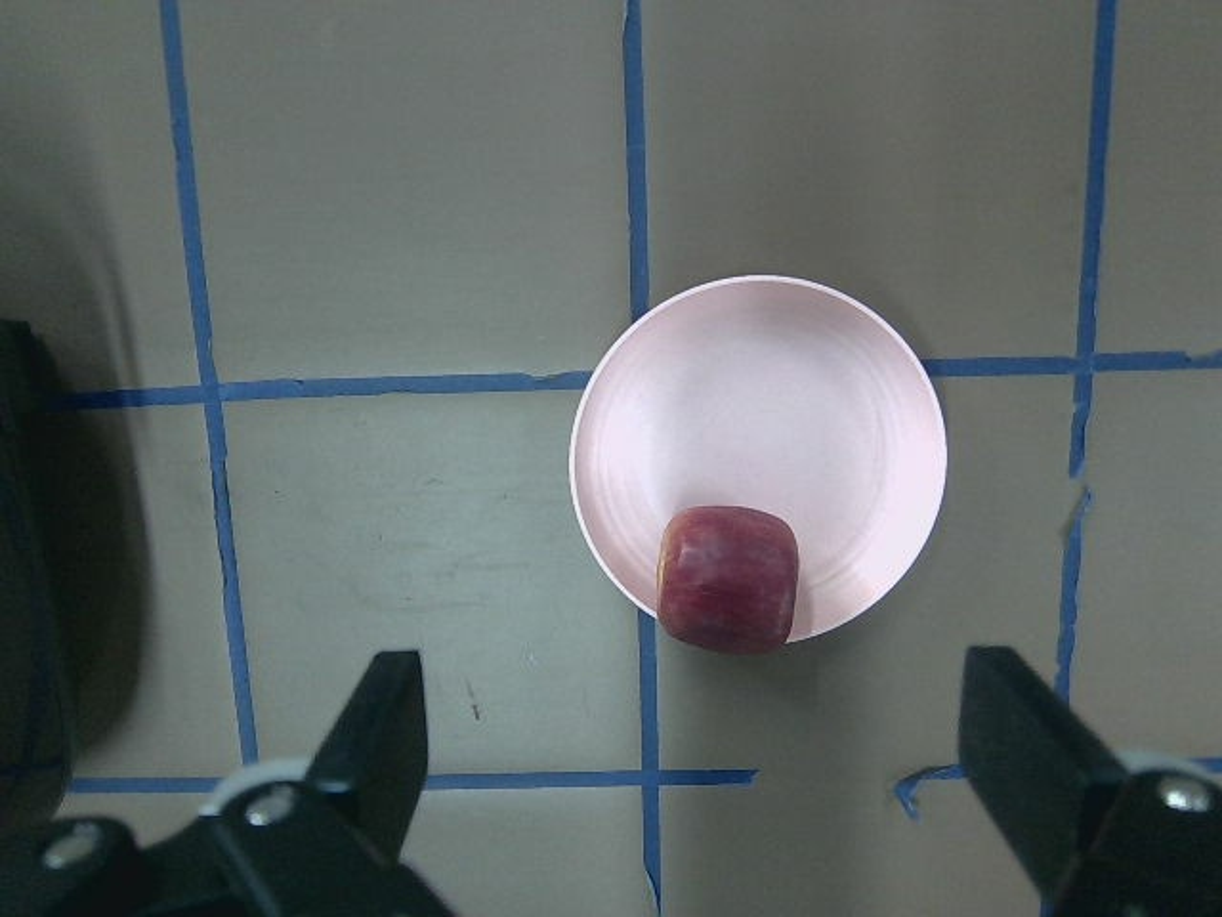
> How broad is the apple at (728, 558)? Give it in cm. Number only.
7
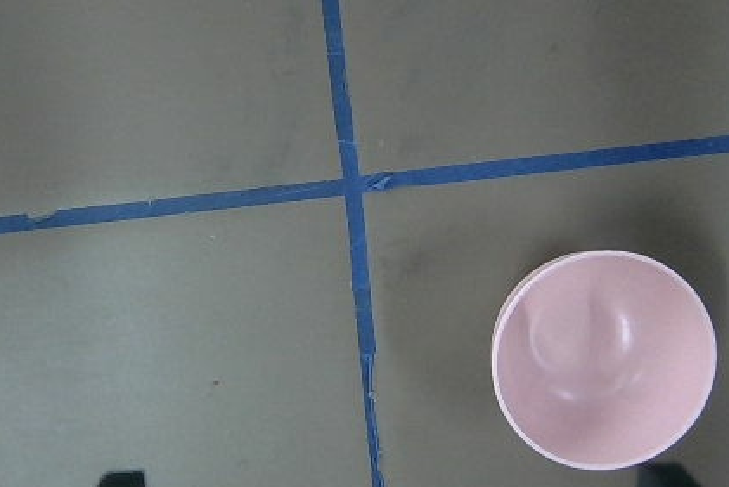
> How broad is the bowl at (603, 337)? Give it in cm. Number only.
11
